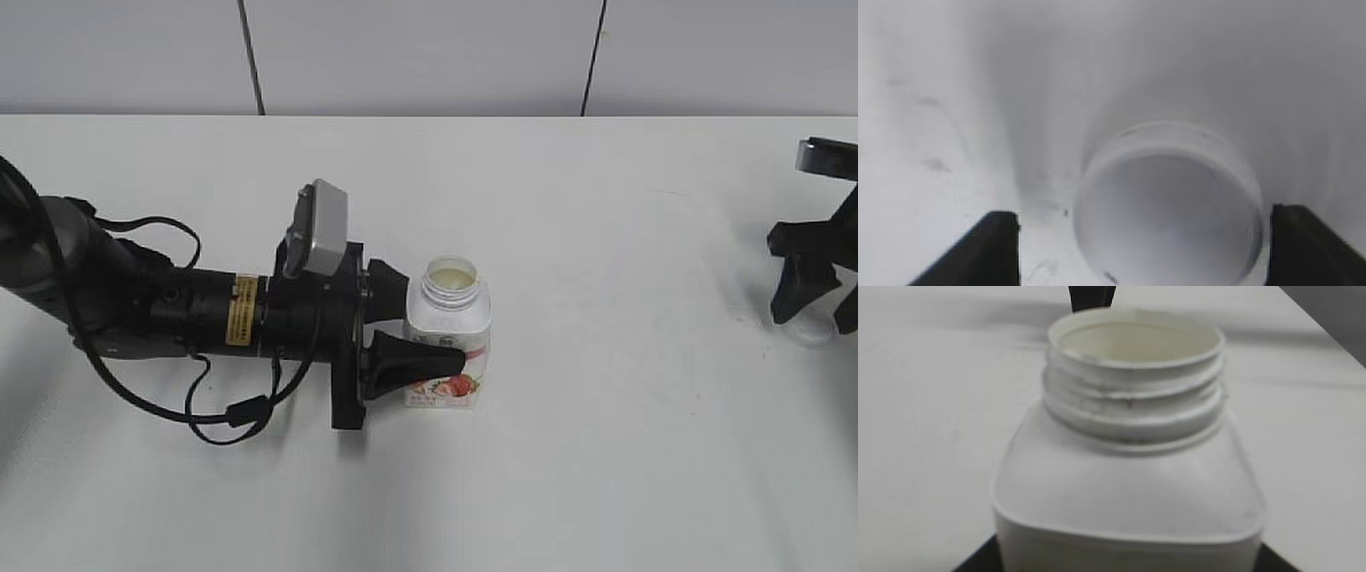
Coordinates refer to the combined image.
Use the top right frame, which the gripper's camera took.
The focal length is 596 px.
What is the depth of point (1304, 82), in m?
0.106
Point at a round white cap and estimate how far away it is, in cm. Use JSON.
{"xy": [1170, 211], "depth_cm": 10.7}
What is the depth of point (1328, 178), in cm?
11.2
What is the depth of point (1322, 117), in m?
0.108
